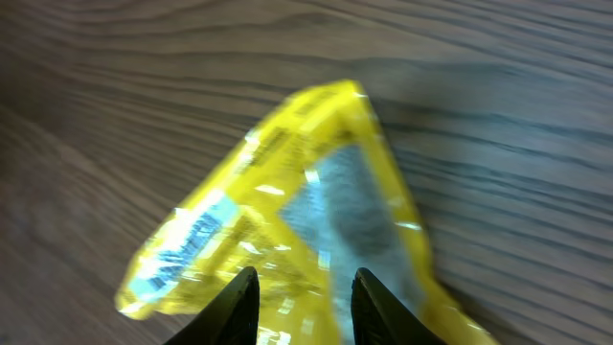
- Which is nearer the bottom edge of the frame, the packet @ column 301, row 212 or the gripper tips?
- The gripper tips
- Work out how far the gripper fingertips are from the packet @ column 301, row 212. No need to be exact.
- Around 4cm
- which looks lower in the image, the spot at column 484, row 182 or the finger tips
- The finger tips
